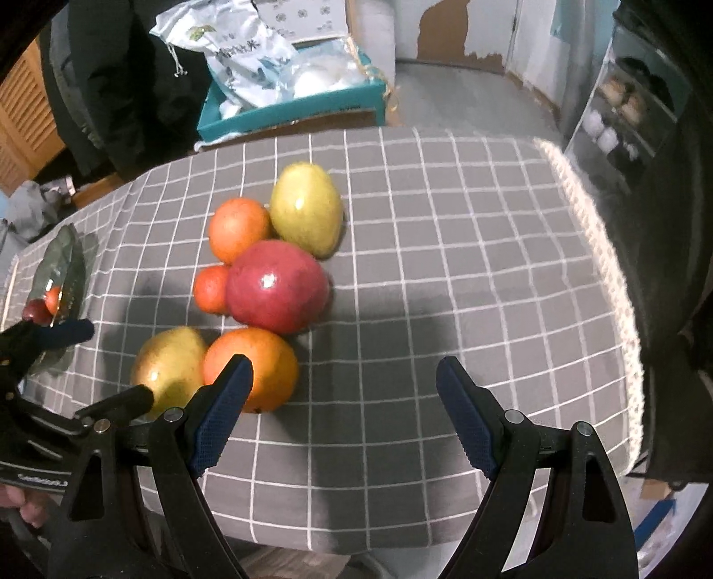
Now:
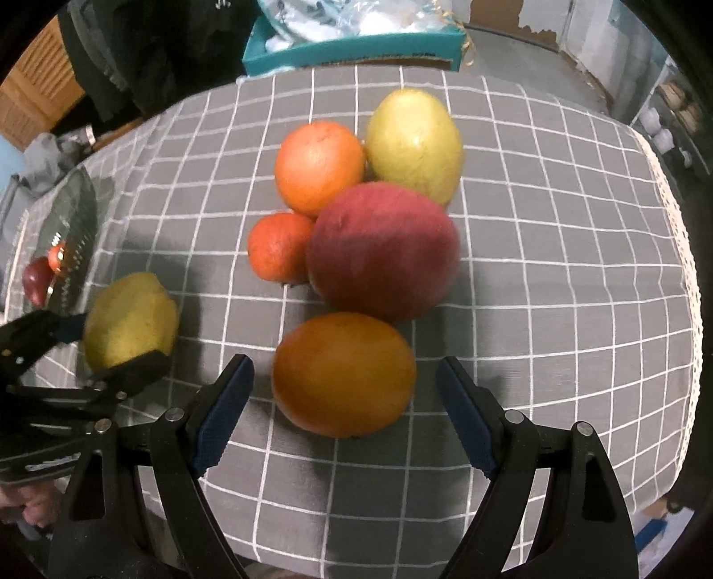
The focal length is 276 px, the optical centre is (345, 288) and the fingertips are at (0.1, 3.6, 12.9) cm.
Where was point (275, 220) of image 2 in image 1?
[208, 271]
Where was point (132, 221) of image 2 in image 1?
[114, 272]
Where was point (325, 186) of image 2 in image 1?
[237, 246]
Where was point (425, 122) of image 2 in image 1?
[303, 191]
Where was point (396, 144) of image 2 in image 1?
[284, 210]
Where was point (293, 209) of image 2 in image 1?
[223, 262]
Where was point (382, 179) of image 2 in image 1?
[278, 235]
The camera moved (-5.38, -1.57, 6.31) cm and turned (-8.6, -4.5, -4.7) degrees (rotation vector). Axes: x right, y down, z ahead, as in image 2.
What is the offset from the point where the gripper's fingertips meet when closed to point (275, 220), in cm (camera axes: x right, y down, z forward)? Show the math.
Match in image 1: (208, 271)
Lens distortion: too large to triangulate
Depth ≈ 14.5 cm
Right of the camera ≈ -3.8 cm
Down from the camera ≈ -3.7 cm
Offset = (right, down, depth) - fingertips = (-3.8, -3.7, 14.5) - (0.1, 3.6, 12.9) = (-3.9, -7.3, 1.6) cm
Between the fingers? no
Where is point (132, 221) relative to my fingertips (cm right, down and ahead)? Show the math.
Match in image 1: (114, 272)
Lens distortion: too large to triangulate
Depth ≈ 19.1 cm
Right of the camera ≈ -19.5 cm
Down from the camera ≈ -6.2 cm
Offset = (right, down, depth) - fingertips = (-19.5, -6.2, 19.1) - (0.1, 3.6, 12.9) = (-19.6, -9.8, 6.2) cm
Between the fingers? no
